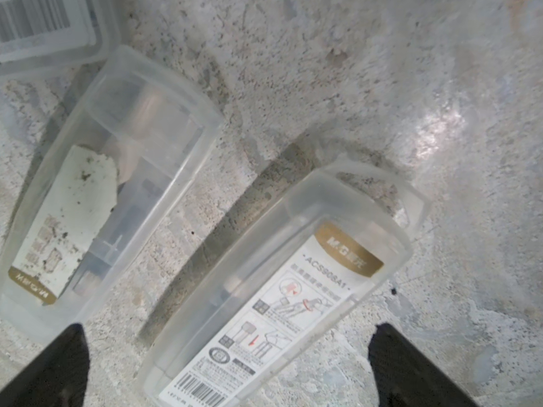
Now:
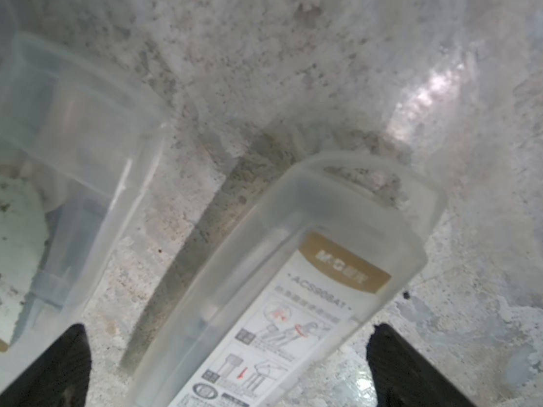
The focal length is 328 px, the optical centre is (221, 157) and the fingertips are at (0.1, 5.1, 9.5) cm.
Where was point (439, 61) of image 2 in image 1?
[432, 103]
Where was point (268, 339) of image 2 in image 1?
[279, 310]
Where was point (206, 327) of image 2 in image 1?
[228, 297]
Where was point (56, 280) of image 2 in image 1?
[108, 245]
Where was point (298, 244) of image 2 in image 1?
[314, 230]
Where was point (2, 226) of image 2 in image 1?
[79, 192]
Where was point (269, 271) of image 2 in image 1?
[288, 251]
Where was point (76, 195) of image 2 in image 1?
[138, 176]
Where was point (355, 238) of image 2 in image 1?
[359, 230]
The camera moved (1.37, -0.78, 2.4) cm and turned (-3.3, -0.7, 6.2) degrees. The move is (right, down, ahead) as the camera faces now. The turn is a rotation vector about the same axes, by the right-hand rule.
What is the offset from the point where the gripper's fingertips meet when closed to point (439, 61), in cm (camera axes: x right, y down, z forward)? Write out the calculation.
Same point in image 1: (432, 103)
Lens distortion: small
Corrected for the turn = (432, 103) rotated by (3.3, 0.7, -6.2) degrees = (432, 60)
Shift in x = 432 − 439 = -7 px, too small to triangulate
Depth by eye ≈ 7.8 cm
Right of the camera ≈ 5.2 cm
Down from the camera ≈ -2.1 cm
Offset = (right, down, depth) − fingertips = (5.2, -2.1, 7.8) − (0.1, 5.1, 9.5) = (5.1, -7.2, -1.7) cm
Would closing now pinch that exact spot? no
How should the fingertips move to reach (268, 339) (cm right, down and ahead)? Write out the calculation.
Same point in image 1: (279, 310)
Lens distortion: small
Corrected for the turn = (279, 310) rotated by (3.3, 0.7, -6.2) degrees = (297, 281)
Shift in y = 281 − 339 = -58 px
Pixels from centre = 281 − 157 = 124 px
Depth = (focal length × move down − pixels from centre × move ahead) ÷ shift = (328 × (-0.78) − 124 × 2.4) ÷ (-58) = (-255.84 − 297.6) ÷ (-58) = -553.44 ÷ (-58) = 9.5 cm
Right of the camera ≈ 1.4 cm
Down from the camera ≈ 4.9 cm
Offset = (right, down, depth) − fingertips = (1.4, 4.9, 9.5) − (0.1, 5.1, 9.5) = (1.3, -0.2, 0.0) cm
Would closing now pinch that exact spot? yes
